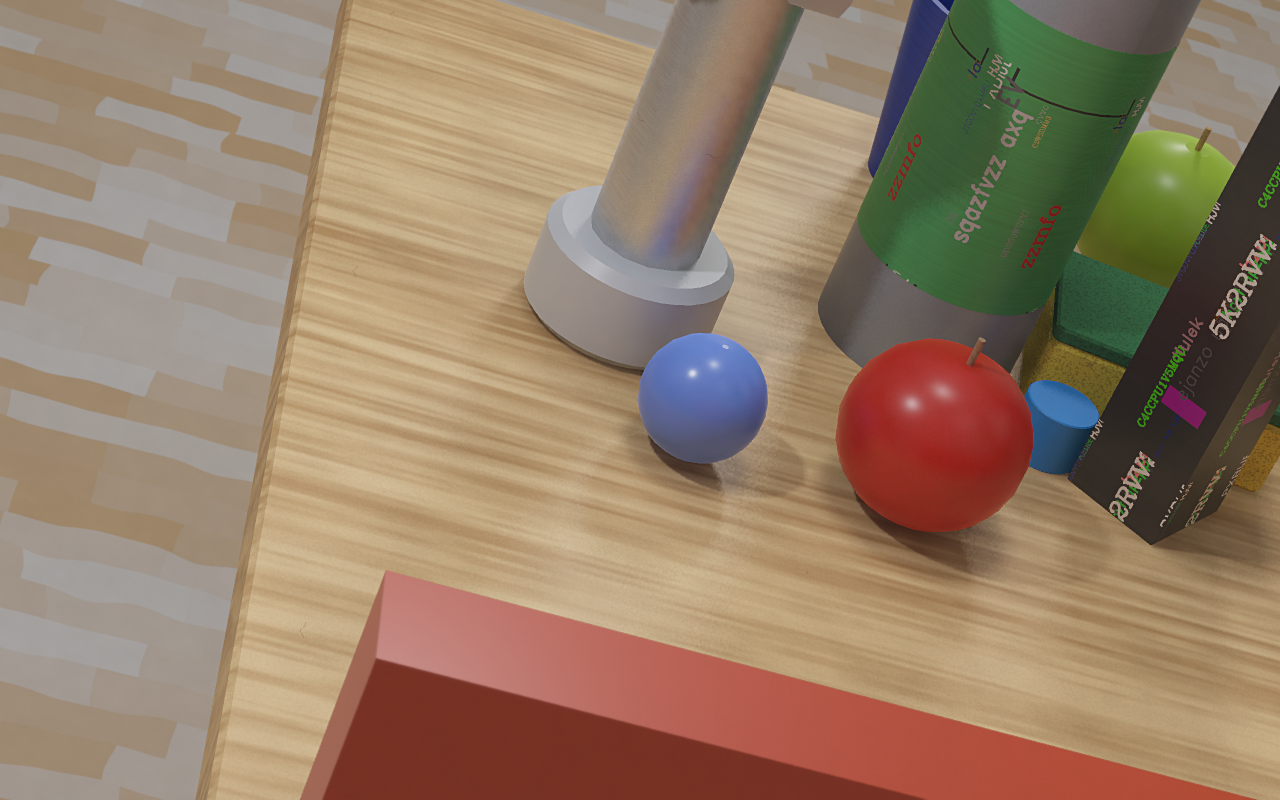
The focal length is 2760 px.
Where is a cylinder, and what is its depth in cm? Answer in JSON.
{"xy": [1058, 425], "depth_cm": 97.2}
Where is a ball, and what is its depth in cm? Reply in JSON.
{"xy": [702, 398], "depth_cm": 88.5}
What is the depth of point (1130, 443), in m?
0.96
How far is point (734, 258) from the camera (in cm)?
103.1
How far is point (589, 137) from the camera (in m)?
1.07
